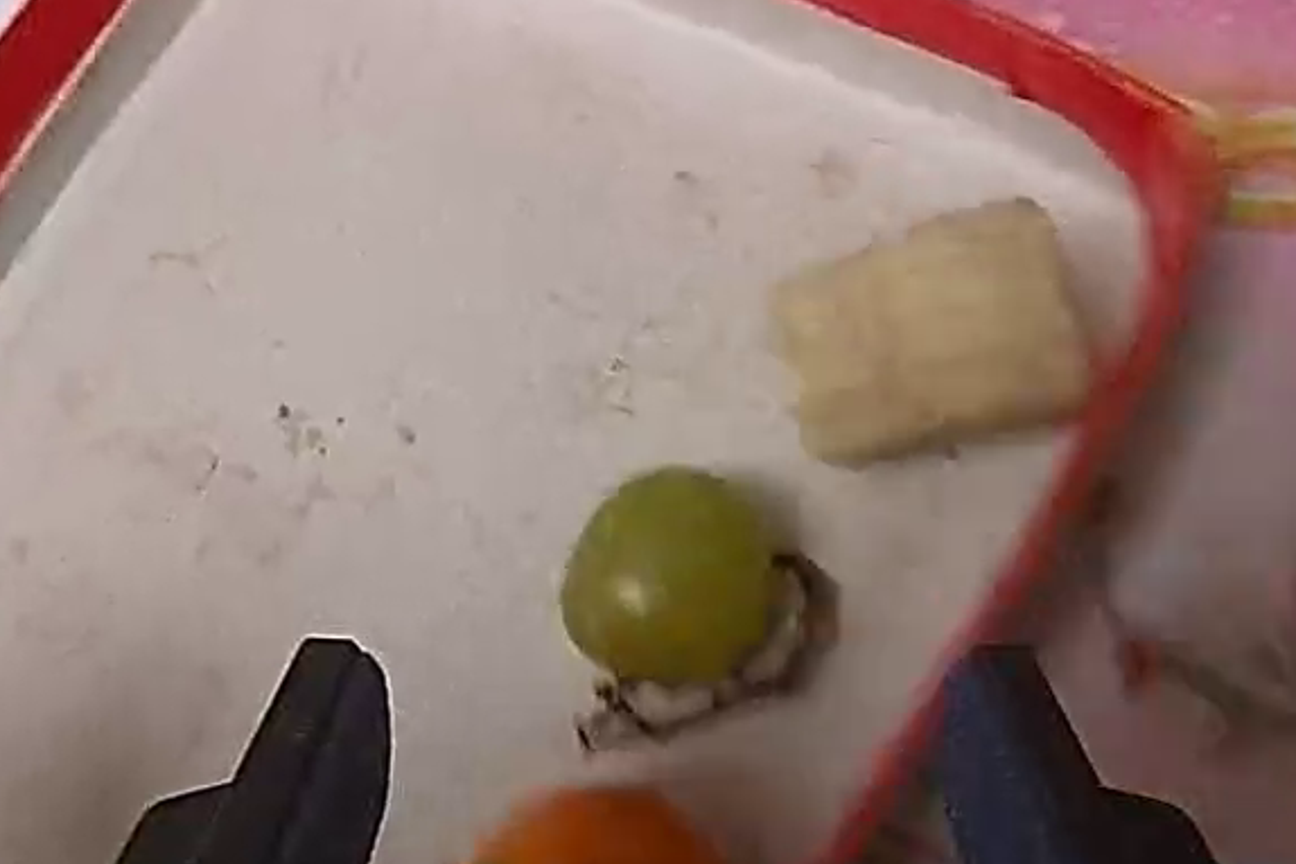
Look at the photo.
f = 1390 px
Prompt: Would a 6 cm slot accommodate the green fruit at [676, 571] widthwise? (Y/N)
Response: Y

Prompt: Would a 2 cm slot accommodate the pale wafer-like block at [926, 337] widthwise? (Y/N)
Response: N

